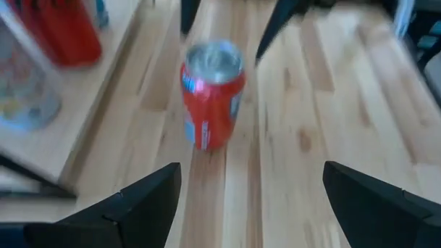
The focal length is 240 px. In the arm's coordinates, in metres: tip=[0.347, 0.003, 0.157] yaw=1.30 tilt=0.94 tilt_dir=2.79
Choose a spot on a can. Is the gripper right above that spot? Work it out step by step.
Can: at (212, 95)
Where the gripper would land: (226, 237)
Offset right in the image ~ -0.022 m
Offset up in the image ~ 0.100 m
Image right, in the arm's axes = (cos(yaw), sin(yaw)) = (cos(1.30), sin(1.30)) = (0.267, 0.964)
Image up, in the arm's axes = (-sin(yaw), cos(yaw)) = (-0.964, 0.267)
Move = offset right * image right + offset up * image up = -0.022 * (0.267, 0.964) + 0.100 * (-0.964, 0.267) = (-0.102, 0.005) m
Goal = tip + move = (0.347, 0.003) + (-0.102, 0.005) = (0.245, 0.008) m
Length of the move = sqrt((-0.102)**2 + 0.005**2) = 0.102 m
Lined up (within 0.02 m)? 0.102 >= 0.02, so no
